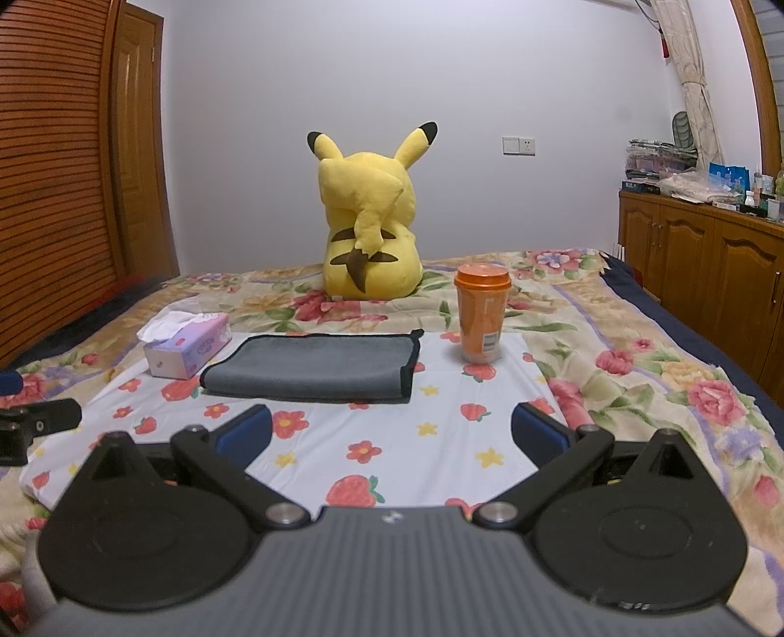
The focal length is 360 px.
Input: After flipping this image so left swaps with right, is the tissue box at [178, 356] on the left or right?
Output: Right.
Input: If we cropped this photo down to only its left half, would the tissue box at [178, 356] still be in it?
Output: Yes.
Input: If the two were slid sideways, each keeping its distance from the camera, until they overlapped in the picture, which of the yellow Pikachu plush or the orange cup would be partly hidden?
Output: The yellow Pikachu plush.
